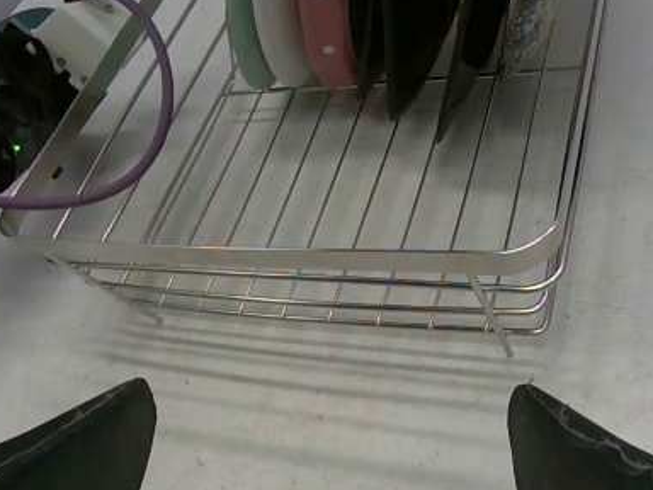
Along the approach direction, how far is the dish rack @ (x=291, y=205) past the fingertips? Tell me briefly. About 27.6 cm.
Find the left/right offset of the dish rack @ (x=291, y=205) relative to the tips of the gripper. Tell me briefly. 4.1 cm left or so.
